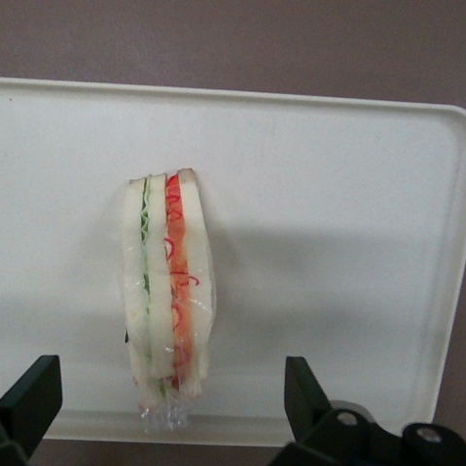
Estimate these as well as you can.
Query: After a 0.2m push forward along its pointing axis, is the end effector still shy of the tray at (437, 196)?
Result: nope
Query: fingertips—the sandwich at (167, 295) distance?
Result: approximately 0.059m
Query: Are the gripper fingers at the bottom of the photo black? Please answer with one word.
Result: Yes
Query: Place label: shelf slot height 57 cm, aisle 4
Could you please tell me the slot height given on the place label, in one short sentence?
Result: The slot height is 57 cm.
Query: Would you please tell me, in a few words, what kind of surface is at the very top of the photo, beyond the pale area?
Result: A plain brownish surface
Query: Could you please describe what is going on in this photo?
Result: A sandwich in clear plastic wrap, with layers of white bread and green and red fillings, stands out on a pale tray. The tray rests on a brownish surface, and two black gripper fingers reach in from the bottom of the view.
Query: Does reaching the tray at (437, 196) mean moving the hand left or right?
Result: right
